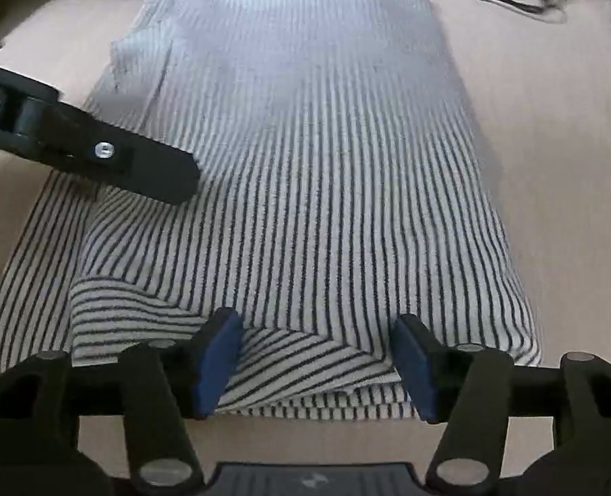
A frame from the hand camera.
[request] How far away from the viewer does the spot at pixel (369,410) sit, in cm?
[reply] 16.8 cm.
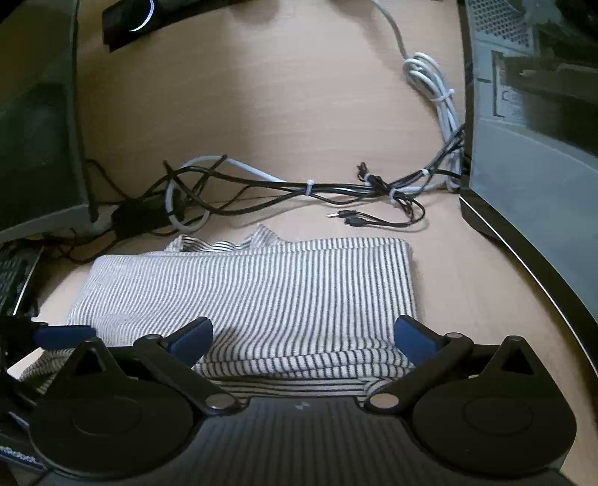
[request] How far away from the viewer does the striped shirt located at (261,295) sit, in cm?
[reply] 15.5 cm.
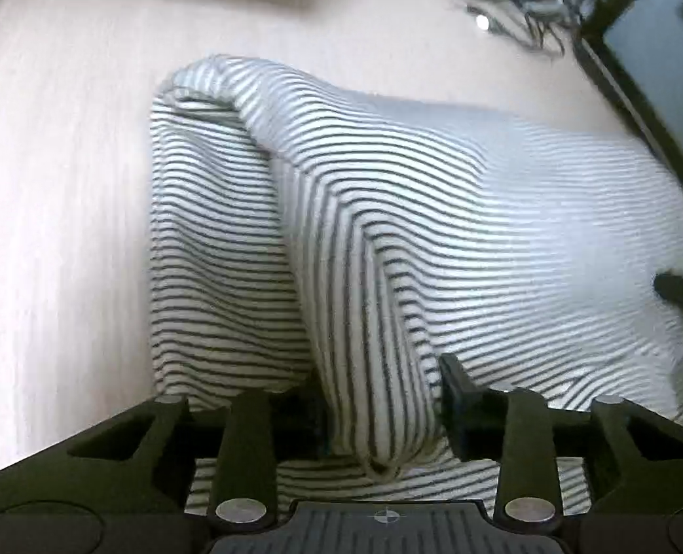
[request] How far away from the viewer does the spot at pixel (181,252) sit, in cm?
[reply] 15.0 cm.
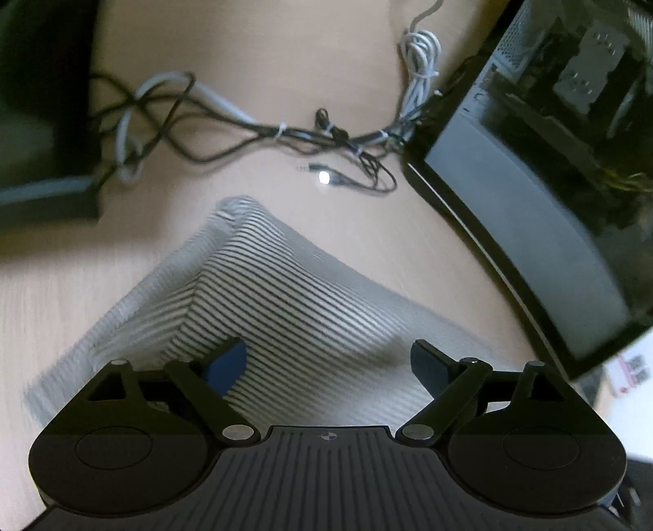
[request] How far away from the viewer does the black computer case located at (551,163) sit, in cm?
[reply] 24.4 cm.
